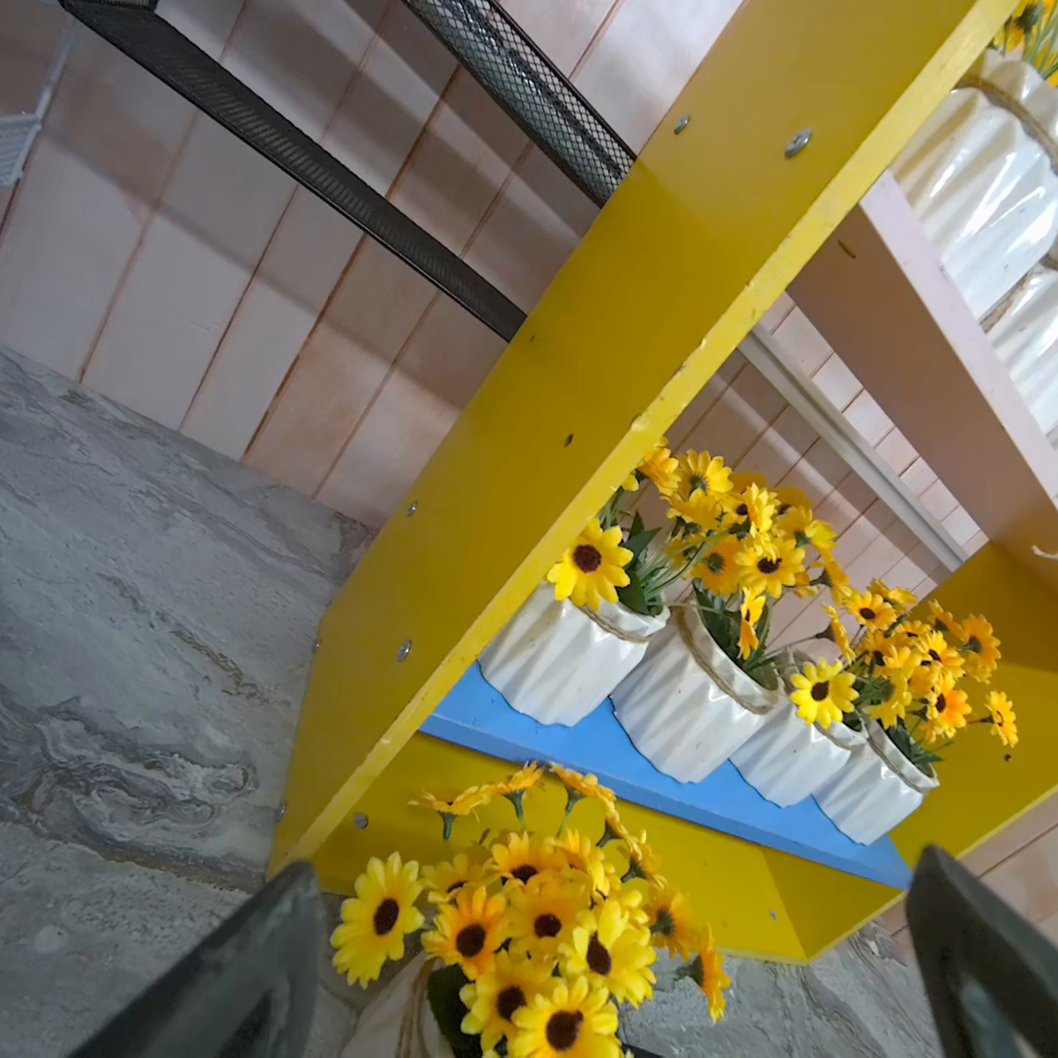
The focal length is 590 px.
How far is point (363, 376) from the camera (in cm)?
51.9
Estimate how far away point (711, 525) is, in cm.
32.5
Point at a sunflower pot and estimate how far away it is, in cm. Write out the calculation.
Position in the image: (692, 707)
Opposite edges: (640, 751), (728, 658)
Span in pixels = sqrt((728 - 640)**2 + (751 - 658)**2) = 128 px
Real span ~ 7.7 cm
Depth = focal length * real span / span in pixels = 590 * 7.7 / 128 = 35.5 cm
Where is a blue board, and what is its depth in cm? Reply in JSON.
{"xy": [474, 718], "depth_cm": 28.9}
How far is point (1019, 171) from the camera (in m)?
0.235
